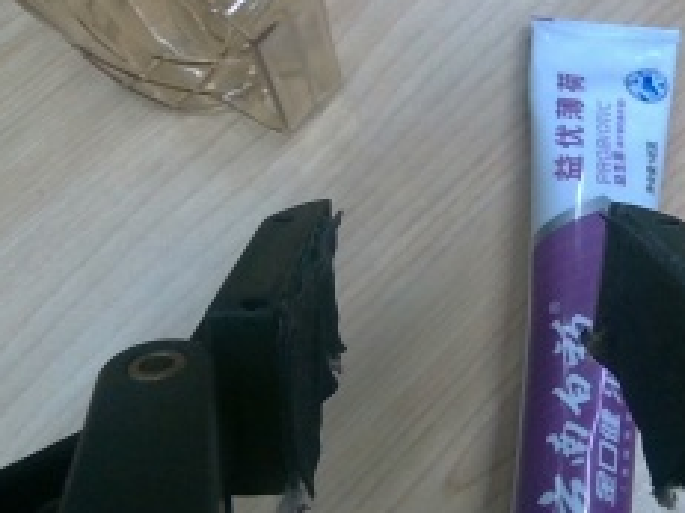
**Question:** Depth reading at the point at (600,413)? Tell me briefly.
**Answer:** About 15.3 cm.

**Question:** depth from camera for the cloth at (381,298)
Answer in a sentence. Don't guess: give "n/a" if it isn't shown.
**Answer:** n/a

**Question:** Where in the image can you see the toothpaste tube? Don't guess: give "n/a" if it isn't shown.
**Answer:** (594,161)

